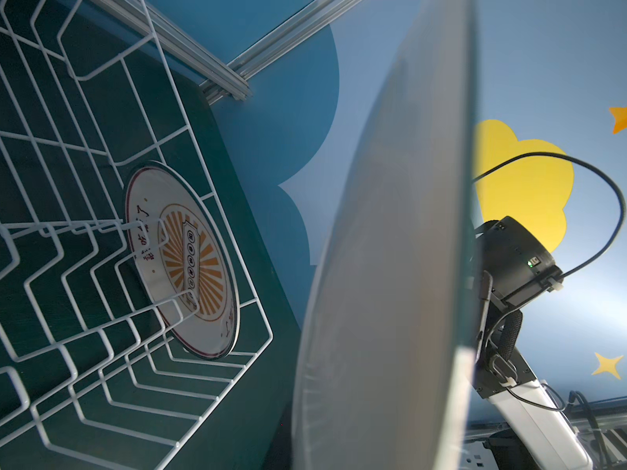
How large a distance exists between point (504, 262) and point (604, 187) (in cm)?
52.3

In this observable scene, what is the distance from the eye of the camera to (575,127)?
537mm

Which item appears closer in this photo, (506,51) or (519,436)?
(519,436)

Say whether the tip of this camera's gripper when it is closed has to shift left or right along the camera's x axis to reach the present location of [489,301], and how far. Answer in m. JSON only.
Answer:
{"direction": "right", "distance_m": 0.161}

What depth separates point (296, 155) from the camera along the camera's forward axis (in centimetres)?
67.9

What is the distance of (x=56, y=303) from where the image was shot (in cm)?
24.0

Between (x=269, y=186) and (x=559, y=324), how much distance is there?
0.76 m

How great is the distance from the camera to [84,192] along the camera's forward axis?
0.30 metres

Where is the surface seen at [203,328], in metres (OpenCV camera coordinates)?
(-0.122, 0.098, 0.286)

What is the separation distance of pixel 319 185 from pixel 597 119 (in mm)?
559

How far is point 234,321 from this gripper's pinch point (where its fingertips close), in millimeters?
177

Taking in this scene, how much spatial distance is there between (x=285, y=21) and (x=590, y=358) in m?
0.97

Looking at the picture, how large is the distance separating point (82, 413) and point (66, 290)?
107 millimetres

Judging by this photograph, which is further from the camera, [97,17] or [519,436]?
[97,17]

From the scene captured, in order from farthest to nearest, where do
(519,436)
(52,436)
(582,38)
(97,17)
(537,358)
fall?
1. (537,358)
2. (582,38)
3. (97,17)
4. (519,436)
5. (52,436)

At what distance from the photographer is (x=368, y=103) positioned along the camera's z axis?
2.033ft

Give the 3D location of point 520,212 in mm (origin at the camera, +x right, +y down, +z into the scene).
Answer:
(454, -44, 580)

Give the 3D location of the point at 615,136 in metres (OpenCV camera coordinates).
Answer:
(0.580, -0.176, 0.523)

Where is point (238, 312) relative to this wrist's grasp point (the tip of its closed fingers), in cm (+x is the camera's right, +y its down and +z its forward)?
(-6.9, 0.7, 14.7)

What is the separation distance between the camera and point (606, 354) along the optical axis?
22.46 inches

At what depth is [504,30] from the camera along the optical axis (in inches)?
21.33

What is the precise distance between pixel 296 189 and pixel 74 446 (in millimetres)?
578

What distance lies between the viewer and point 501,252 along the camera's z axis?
239 mm

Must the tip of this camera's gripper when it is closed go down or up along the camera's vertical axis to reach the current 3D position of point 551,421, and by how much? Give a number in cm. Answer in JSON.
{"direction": "down", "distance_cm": 12.6}

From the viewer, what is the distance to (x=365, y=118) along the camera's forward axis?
627mm

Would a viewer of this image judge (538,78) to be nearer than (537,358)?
Yes

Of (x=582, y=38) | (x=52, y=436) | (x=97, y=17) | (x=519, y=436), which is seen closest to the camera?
(x=52, y=436)
